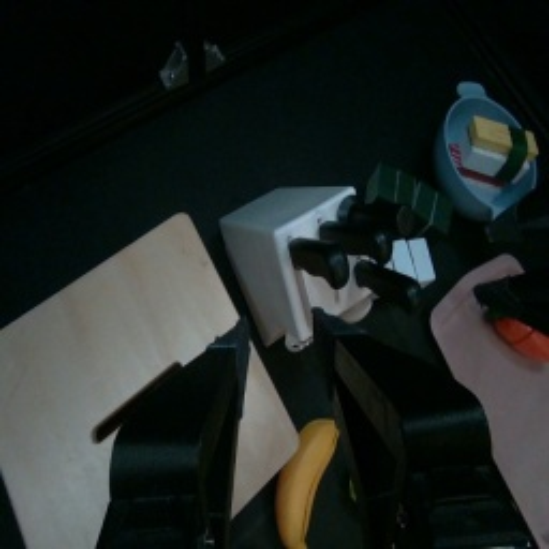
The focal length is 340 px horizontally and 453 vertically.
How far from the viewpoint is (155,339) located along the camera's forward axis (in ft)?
0.70

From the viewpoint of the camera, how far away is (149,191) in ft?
1.17

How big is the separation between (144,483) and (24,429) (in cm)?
16.9

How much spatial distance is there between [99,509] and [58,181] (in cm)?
26.6

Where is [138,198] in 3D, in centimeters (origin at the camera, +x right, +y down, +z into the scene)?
(-14.4, -6.3, 35.3)

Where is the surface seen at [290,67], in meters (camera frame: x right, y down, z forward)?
(0.021, -0.205, 0.435)

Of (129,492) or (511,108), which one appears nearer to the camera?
(129,492)

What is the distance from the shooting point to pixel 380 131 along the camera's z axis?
1.420ft

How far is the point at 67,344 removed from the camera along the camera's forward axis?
20.4 centimetres

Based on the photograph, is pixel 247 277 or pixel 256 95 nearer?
pixel 247 277

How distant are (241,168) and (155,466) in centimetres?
33.7

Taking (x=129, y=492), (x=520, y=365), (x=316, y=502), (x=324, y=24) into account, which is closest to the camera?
(x=129, y=492)

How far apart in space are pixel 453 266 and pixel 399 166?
0.373 ft

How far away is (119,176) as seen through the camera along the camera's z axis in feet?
1.17

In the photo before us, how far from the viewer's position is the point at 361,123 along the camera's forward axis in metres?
0.43

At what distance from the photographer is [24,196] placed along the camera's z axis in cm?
33.5

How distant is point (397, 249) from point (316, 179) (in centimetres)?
11.2

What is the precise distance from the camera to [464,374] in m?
0.36

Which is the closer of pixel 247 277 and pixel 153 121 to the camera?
pixel 247 277

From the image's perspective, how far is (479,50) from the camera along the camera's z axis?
0.51 m

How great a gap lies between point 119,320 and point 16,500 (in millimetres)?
87

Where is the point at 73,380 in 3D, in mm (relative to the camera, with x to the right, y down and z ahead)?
(-120, 46, 200)

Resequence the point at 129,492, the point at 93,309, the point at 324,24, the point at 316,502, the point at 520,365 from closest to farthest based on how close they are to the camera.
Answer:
the point at 129,492 → the point at 93,309 → the point at 316,502 → the point at 520,365 → the point at 324,24
